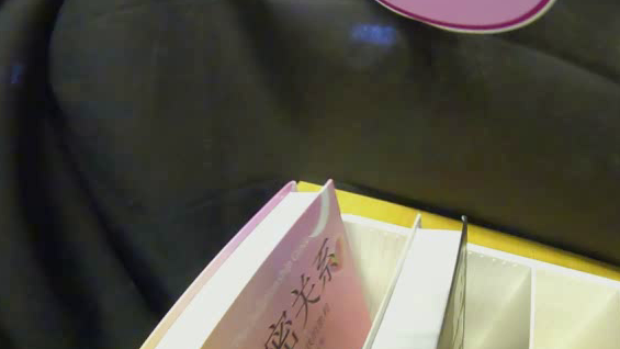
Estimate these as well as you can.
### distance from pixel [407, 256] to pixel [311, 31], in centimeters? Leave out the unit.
33.4

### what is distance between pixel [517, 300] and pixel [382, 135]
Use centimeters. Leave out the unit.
29.2

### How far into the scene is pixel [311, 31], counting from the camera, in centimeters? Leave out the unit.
38.6

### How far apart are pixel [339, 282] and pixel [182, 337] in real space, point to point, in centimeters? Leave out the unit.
11.5

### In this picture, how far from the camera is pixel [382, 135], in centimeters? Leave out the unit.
44.6

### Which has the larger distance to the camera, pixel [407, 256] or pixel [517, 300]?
pixel [517, 300]

